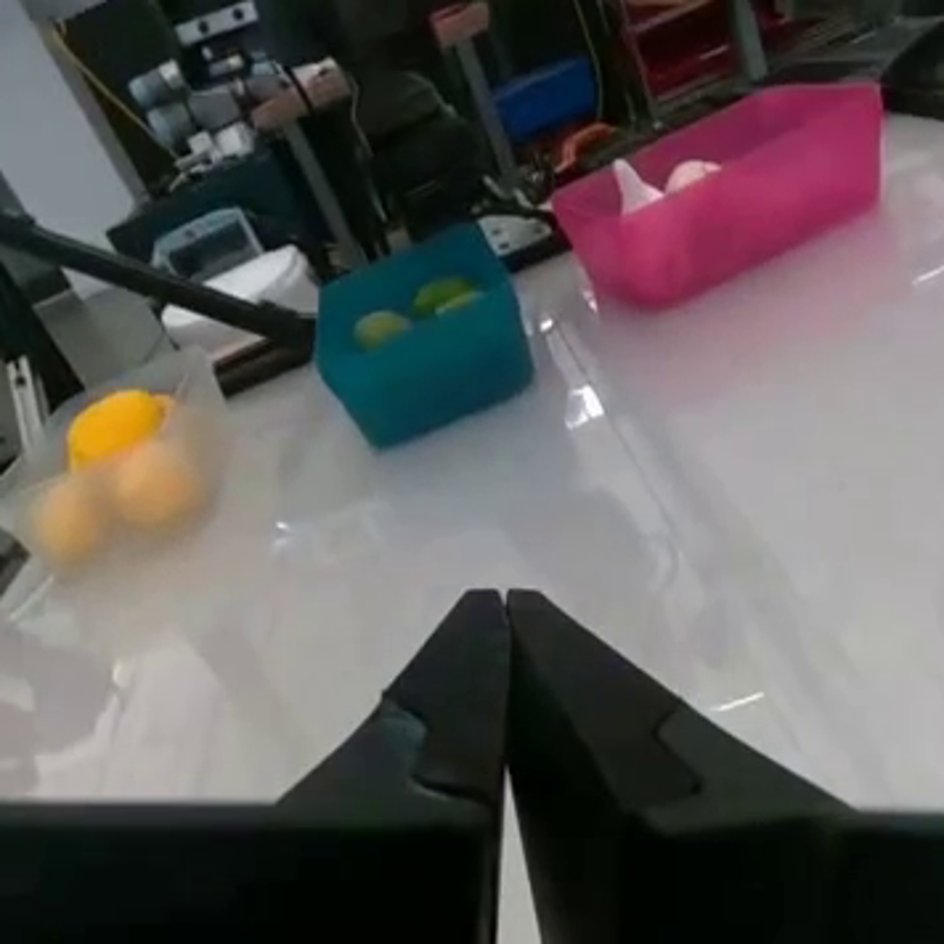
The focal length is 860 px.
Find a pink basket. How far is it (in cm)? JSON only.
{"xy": [791, 139], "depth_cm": 49.5}
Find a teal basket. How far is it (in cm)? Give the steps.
Location: (452, 369)
Edge pixels: (326, 381), (515, 298)
Apparent size = √((515 - 326)² + (381 - 298)²) = 206 px
Actual size ≈ 11.7 cm
Distance = focal length · actual size / apparent size = 860 · 11.7 / 206 = 48.8 cm
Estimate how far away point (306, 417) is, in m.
0.632
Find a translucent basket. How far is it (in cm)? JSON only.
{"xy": [192, 441], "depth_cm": 55.8}
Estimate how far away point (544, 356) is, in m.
0.547
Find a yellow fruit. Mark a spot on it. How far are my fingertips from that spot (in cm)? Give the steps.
Where the fingertips would meet: at (513, 617), depth ≈ 10.9 cm
Yellow fruit: at (120, 417), depth ≈ 56.2 cm
Forward = object depth - fingertip depth = 56.2 - 10.9 = 45.3 cm
Right of the fingertips ≈ -21.2 cm
Down from the fingertips ≈ -5.3 cm
Straight-line distance = √(forward² + right² + down²) = √(45.3² + (-21.2)² + (-5.3)²) = 50.3 cm
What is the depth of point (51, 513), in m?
0.523
